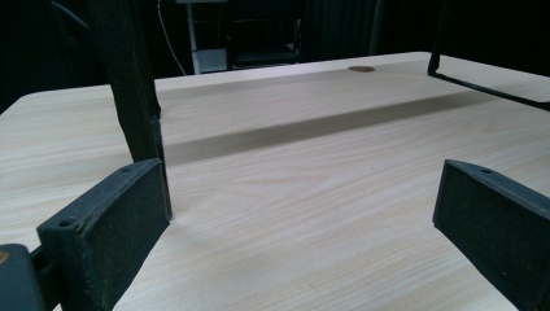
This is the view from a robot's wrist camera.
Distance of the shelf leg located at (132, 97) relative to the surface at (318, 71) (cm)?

43.2

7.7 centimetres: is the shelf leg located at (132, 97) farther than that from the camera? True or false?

True

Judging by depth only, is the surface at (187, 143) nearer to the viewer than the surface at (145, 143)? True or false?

False

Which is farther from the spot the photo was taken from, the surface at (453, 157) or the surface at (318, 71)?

surface at (318, 71)

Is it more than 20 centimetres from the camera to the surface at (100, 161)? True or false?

True

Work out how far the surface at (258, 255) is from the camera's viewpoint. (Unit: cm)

16.2

